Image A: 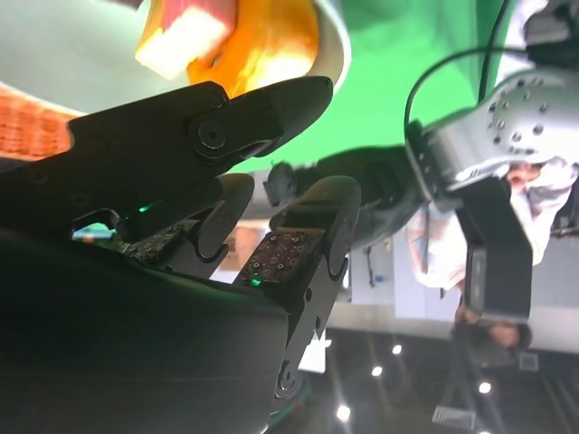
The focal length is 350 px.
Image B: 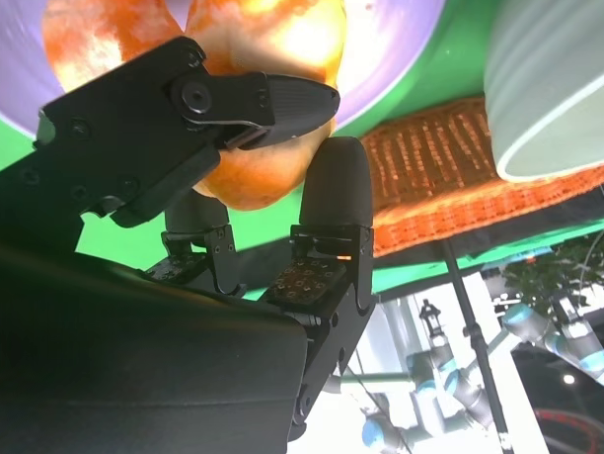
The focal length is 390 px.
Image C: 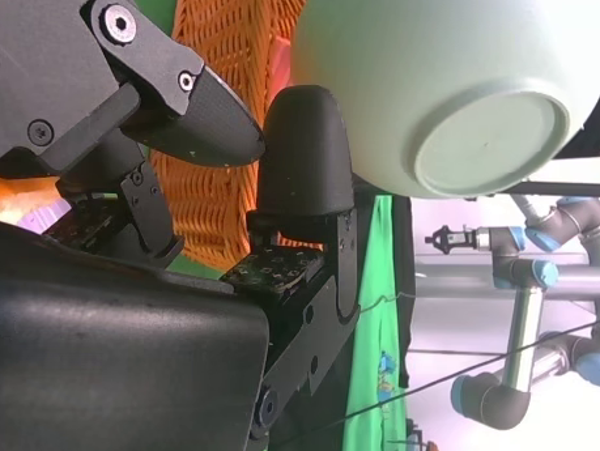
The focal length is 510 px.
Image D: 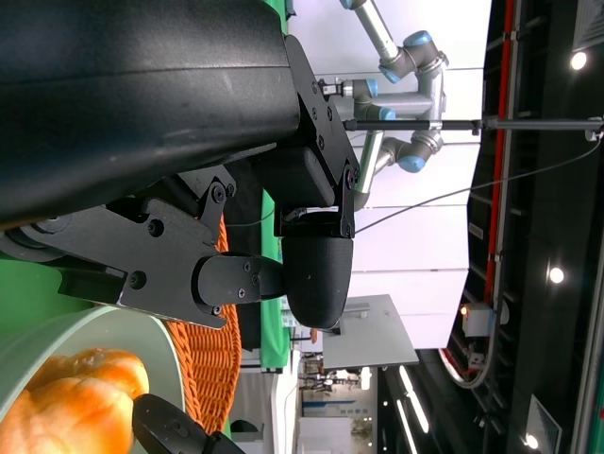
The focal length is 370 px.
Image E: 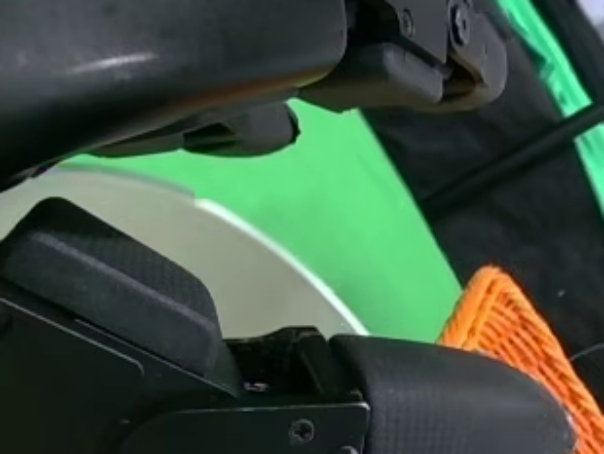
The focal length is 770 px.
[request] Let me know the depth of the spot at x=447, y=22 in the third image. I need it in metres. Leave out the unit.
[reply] 0.265
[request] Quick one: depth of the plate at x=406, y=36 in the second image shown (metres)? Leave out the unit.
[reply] 0.197
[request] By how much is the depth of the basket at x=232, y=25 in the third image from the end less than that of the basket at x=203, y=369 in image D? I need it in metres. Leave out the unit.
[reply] 0.181
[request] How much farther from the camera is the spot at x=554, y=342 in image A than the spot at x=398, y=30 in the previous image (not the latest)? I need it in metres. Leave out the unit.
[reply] 1.467
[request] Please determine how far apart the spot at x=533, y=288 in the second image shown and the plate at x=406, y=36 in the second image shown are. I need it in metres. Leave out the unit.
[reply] 4.089
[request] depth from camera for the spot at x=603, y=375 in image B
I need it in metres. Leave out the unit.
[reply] 1.072
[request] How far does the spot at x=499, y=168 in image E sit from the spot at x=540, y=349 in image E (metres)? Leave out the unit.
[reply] 0.479
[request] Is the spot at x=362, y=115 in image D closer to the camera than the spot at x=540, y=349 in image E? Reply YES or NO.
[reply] NO
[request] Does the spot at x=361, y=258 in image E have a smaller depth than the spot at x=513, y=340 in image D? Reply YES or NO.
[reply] YES
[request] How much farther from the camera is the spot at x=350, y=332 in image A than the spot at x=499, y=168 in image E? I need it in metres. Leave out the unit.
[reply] 3.257
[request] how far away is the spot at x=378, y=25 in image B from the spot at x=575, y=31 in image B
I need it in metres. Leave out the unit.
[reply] 0.089
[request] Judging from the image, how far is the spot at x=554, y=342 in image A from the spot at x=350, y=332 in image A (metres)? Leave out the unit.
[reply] 1.963
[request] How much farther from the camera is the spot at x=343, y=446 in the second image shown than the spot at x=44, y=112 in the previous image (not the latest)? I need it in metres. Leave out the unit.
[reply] 1.671
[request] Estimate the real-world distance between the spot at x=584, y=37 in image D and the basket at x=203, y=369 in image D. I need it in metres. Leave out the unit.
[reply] 3.390
